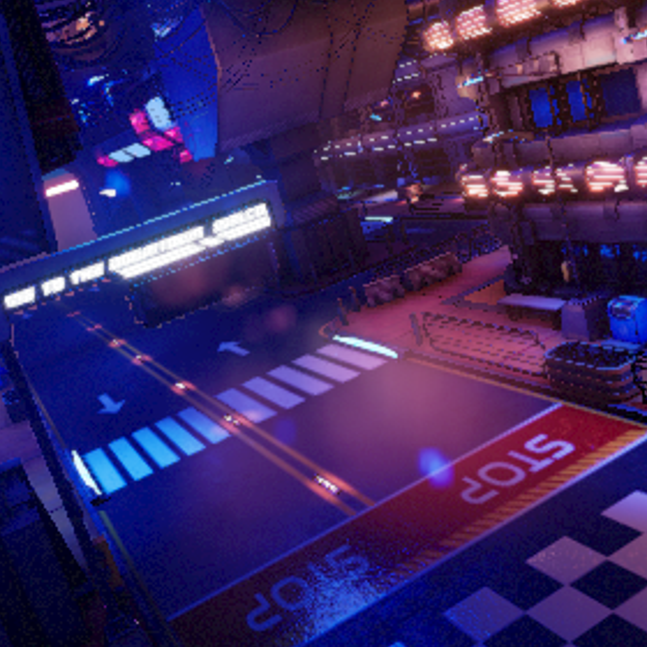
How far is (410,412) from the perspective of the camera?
20.3m

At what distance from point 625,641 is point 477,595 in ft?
7.90

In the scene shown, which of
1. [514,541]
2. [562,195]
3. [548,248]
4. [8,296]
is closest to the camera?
[8,296]

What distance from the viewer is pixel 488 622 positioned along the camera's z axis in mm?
12169

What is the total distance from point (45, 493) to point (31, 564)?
8.44 metres

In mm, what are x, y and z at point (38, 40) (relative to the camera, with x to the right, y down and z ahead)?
(-4801, -4735, 11827)

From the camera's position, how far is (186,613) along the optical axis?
14.3 meters

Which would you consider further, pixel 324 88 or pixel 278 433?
pixel 324 88

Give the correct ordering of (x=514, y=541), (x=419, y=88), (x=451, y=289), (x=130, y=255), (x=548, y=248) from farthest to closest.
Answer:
1. (x=419, y=88)
2. (x=451, y=289)
3. (x=548, y=248)
4. (x=514, y=541)
5. (x=130, y=255)

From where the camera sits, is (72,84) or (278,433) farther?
(72,84)

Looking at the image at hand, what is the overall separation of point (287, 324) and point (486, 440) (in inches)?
602

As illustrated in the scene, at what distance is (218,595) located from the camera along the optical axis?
48.1 ft

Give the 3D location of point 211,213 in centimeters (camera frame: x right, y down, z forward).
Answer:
(-196, -188, 1244)

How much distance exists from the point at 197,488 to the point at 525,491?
27.5ft

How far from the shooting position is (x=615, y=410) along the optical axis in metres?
17.3

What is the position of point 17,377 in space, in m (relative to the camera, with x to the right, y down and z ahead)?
(-4.87, 0.85, 11.29)

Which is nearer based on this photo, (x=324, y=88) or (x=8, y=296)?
(x=8, y=296)

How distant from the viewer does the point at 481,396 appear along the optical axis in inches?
789

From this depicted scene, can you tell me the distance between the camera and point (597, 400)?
17743mm

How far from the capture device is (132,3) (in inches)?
1038

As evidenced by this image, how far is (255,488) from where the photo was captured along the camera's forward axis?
60.6 feet

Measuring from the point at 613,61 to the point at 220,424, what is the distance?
14.8 m

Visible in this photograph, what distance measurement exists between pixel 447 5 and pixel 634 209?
27.1 feet
